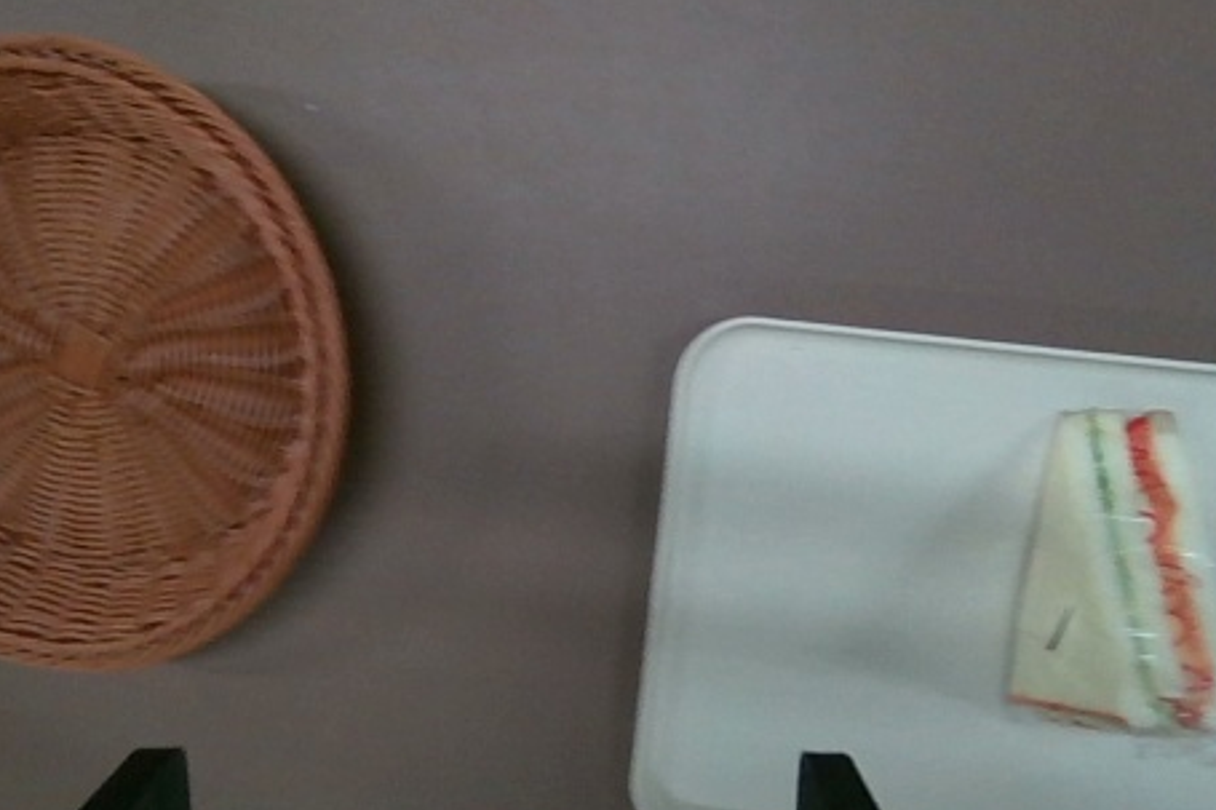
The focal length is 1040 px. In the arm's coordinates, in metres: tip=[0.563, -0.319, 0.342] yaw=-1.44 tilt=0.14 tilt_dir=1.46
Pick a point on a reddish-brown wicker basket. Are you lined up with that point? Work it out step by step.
Reddish-brown wicker basket: pixel (52, 348)
Spot straight below the gripper: (648, 447)
Gap right in the image ≈ -0.296 m
Gap up in the image ≈ 0.050 m
Image right, in the arm's axes = (cos(yaw), sin(yaw)) = (cos(-1.44), sin(-1.44)) = (0.130, -0.991)
Image up, in the arm's axes = (-sin(yaw), cos(yaw)) = (0.991, 0.130)
Move = gap right × image right + gap up × image up = -0.296 × (0.130, -0.991) + 0.050 × (0.991, 0.130) = (0.011, 0.300) m
New position = tip + move = (0.563, -0.319) + (0.011, 0.300) = (0.574, -0.019) m
Length of the move = √(0.011² + 0.300²) = 0.300 m
Lined up (within 0.02 m)? 0.300 ≥ 0.02, so no
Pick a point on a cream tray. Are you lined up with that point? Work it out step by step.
Cream tray: pixel (840, 581)
Spot straight below the gripper: (648, 447)
Gap right in the image ≈ 0.091 m
Gap up in the image ≈ -0.063 m
Image right, in the arm's axes = (cos(yaw), sin(yaw)) = (cos(-1.44), sin(-1.44)) = (0.130, -0.991)
Image up, in the arm's axes = (-sin(yaw), cos(yaw)) = (0.991, 0.130)
Move = gap right × image right + gap up × image up = 0.091 × (0.130, -0.991) + (-0.063) × (0.991, 0.130) = (-0.051, -0.098) m
New position = tip + move = (0.563, -0.319) + (-0.051, -0.098) = (0.512, -0.417) m
Length of the move = √((-0.051)² + (-0.098)²) = 0.110 m
Lined up (within 0.02 m)? 0.110 ≥ 0.02, so no
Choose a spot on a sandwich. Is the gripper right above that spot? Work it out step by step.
Sandwich: pixel (1121, 581)
Spot straight below the gripper: (648, 447)
Gap right in the image ≈ 0.210 m
Gap up in the image ≈ -0.055 m
Image right, in the arm's axes = (cos(yaw), sin(yaw)) = (cos(-1.44), sin(-1.44)) = (0.130, -0.991)
Image up, in the arm's axes = (-sin(yaw), cos(yaw)) = (0.991, 0.130)
Move = gap right × image right + gap up × image up = 0.210 × (0.130, -0.991) + (-0.055) × (0.991, 0.130) = (-0.027, -0.215) m
New position = tip + move = (0.563, -0.319) + (-0.027, -0.215) = (0.536, -0.534) m
Length of the move = √((-0.027)² + (-0.215)²) = 0.217 m
Lined up (within 0.02 m)? 0.217 ≥ 0.02, so no
